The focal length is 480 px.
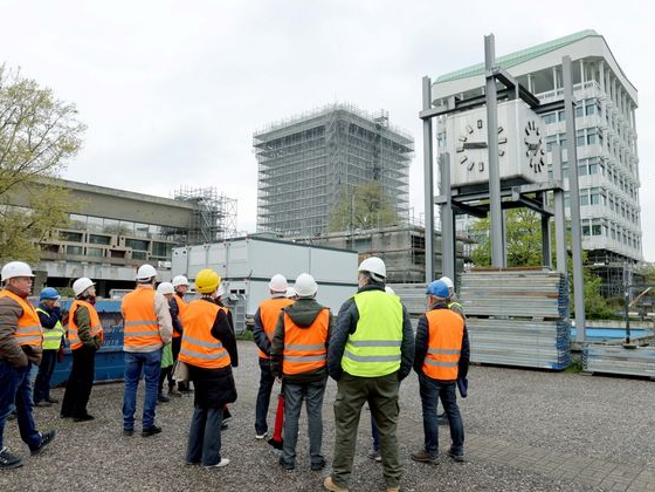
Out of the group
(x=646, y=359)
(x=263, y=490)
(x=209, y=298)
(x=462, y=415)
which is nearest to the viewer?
(x=263, y=490)

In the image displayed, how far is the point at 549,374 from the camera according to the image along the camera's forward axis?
423 inches

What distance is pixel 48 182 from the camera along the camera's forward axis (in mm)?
21193

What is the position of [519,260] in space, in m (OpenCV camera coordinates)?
(12.16, 0.93, 30.24)

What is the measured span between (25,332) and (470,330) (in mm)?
9735

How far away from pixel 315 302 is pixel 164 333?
2242 mm

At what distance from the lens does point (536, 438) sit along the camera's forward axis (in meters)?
5.82

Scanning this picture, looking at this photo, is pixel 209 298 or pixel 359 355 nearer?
pixel 359 355

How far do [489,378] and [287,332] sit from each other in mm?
6760

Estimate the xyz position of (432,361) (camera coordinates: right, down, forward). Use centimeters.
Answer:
(111, 123, 510)

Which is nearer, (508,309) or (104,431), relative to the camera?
(104,431)

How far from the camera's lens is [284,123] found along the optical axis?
73611 millimetres

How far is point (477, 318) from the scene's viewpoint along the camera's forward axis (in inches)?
478

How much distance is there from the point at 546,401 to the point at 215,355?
231 inches

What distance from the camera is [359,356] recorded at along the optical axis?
4.24 meters

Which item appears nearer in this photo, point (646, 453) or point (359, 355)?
point (359, 355)

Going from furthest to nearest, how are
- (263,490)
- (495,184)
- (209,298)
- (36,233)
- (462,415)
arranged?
(36,233)
(495,184)
(462,415)
(209,298)
(263,490)

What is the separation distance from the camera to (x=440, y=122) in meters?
51.8

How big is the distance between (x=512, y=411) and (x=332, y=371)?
13.8ft

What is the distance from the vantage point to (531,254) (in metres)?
29.8

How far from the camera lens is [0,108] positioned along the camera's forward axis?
65.6ft

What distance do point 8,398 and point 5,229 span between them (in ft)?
60.9

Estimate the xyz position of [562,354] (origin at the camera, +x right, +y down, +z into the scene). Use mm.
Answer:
(5349, 2468, 10897)
